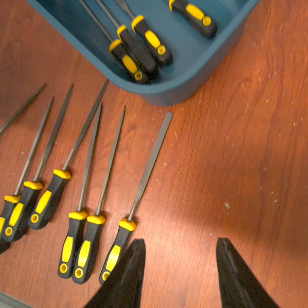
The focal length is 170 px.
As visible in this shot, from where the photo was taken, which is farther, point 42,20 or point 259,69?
point 42,20

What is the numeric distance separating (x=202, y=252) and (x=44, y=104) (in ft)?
0.806

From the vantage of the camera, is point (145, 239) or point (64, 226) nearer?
point (145, 239)

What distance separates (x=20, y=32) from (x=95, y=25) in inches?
4.20

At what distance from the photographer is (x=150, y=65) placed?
0.188 metres

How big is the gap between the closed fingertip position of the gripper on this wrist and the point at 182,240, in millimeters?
91

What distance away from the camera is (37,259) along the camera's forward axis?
0.221m

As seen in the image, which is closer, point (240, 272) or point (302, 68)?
point (240, 272)

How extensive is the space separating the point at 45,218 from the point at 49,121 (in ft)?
0.346

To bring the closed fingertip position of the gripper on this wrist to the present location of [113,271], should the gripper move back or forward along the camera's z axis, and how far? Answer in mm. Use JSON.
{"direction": "back", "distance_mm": 21}

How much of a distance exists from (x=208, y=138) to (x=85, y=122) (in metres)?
0.142

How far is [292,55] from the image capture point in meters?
0.163

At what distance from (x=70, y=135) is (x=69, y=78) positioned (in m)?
0.067

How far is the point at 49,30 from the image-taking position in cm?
25.0

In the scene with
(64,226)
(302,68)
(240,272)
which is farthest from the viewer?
(64,226)

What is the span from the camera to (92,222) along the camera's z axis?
0.194m

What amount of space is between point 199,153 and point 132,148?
0.075 m

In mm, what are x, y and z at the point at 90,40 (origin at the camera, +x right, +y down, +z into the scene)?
(-75, -130, 228)

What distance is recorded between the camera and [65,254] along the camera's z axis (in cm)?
19.6

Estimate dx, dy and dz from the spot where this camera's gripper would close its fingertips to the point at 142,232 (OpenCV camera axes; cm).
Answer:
(-2.8, 2.8, 9.6)

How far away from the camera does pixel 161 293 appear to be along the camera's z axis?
17.8 centimetres

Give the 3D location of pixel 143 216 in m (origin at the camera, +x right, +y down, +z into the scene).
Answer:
(-0.010, 0.063, 0.191)

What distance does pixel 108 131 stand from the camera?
213 mm

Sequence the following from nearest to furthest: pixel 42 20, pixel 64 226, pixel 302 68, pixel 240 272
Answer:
pixel 240 272
pixel 302 68
pixel 64 226
pixel 42 20

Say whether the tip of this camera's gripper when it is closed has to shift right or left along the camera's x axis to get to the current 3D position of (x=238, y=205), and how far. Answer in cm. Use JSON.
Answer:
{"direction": "right", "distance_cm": 6.9}

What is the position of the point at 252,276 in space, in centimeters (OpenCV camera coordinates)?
(3.9, 4.5, 6.2)

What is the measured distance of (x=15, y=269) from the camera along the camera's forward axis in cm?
22.7
